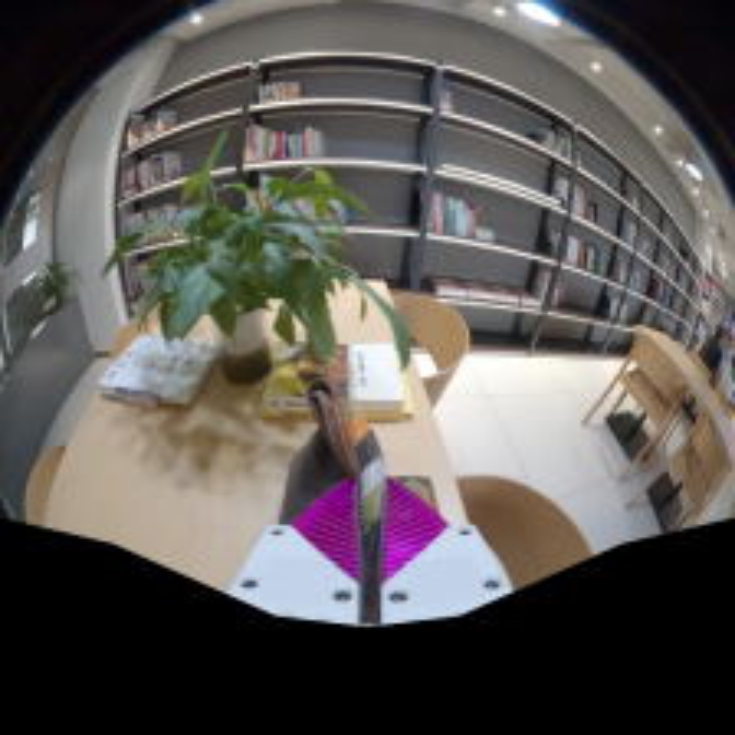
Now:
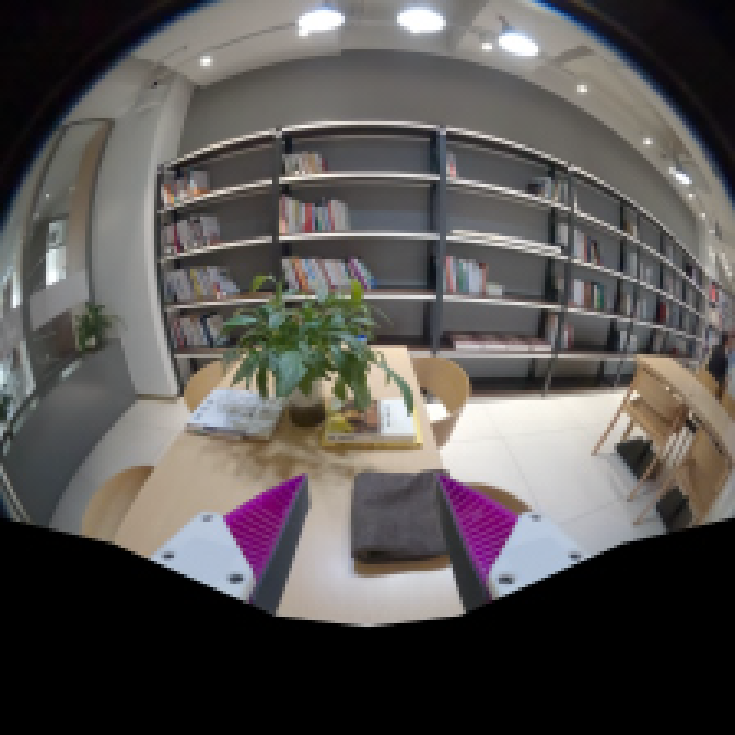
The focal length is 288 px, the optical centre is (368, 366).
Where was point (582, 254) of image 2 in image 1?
[580, 211]
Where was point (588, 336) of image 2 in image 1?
[579, 297]
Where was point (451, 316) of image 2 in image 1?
[434, 258]
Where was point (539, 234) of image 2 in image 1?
[536, 184]
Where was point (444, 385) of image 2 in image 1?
[433, 331]
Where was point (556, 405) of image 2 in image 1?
[542, 365]
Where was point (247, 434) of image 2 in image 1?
[162, 398]
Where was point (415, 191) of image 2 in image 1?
[402, 126]
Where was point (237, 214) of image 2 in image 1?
[202, 149]
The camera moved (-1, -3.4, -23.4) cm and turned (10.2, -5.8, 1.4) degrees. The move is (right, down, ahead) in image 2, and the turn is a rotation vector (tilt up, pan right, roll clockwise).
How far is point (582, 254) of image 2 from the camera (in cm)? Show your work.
Match in image 1: (580, 211)
Lens distortion: too large to triangulate
Depth ≈ 169.9 cm
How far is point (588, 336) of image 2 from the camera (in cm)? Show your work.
Match in image 1: (579, 297)
Lens distortion: too large to triangulate
Depth ≈ 223.6 cm
